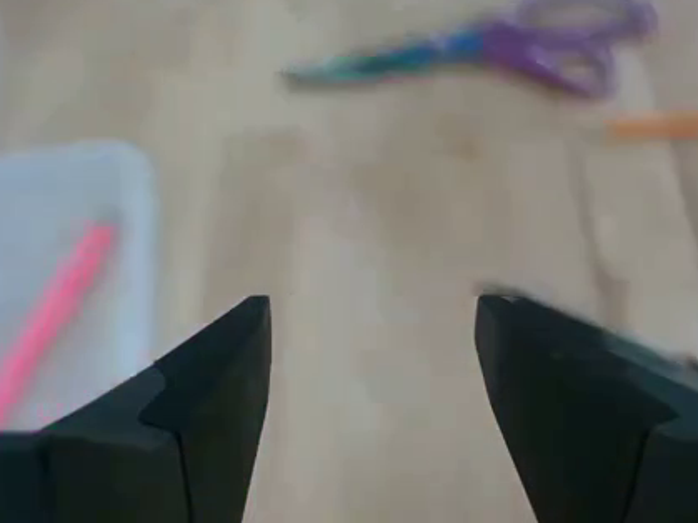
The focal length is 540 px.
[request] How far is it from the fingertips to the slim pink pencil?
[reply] approx. 21.3cm
